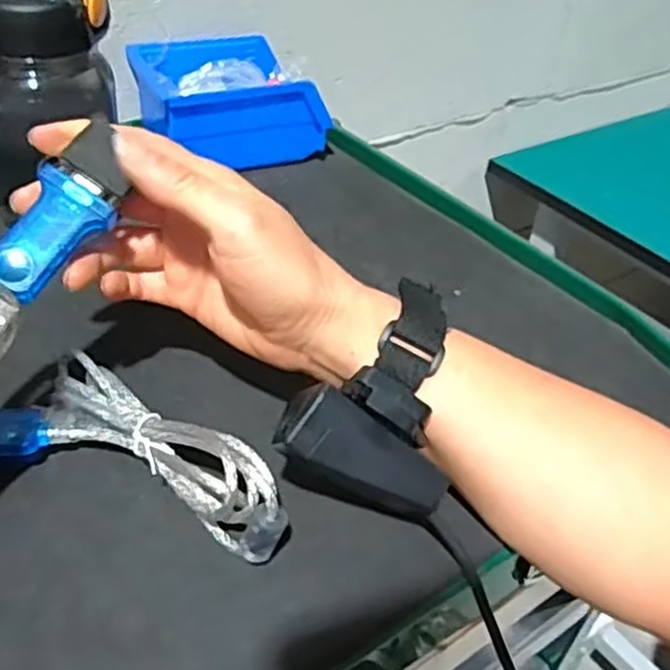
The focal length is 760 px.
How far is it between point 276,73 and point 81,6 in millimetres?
244

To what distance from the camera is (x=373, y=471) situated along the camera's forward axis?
306 mm

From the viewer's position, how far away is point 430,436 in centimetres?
33.0

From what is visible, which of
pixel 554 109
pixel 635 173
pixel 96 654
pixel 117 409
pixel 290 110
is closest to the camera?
pixel 96 654

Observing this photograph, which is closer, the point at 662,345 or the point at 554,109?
the point at 662,345

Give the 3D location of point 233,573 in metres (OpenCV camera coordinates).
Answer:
(-0.043, 0.101, 0.317)

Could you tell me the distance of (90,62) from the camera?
474 millimetres

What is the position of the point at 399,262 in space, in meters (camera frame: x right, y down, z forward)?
(0.043, -0.049, 0.523)

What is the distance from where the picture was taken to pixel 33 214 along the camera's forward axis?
312 mm

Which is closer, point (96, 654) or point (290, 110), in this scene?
point (96, 654)

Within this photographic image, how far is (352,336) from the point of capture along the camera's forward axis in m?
0.329

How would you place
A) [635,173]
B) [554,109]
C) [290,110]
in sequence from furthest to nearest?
[635,173], [554,109], [290,110]

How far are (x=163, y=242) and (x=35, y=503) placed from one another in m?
0.134

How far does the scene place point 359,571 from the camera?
1.078 feet

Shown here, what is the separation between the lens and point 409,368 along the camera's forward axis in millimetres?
327

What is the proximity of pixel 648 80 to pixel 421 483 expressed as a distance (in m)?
1.013

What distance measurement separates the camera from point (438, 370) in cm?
32.7

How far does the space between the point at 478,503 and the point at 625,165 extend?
42.62 inches

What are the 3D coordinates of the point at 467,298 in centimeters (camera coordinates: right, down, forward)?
(8.6, -2.3, 50.0)

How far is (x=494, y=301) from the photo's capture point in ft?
1.642

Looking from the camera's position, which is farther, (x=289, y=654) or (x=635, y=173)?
(x=635, y=173)

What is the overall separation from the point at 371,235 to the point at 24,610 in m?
0.343

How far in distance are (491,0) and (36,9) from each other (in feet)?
1.820
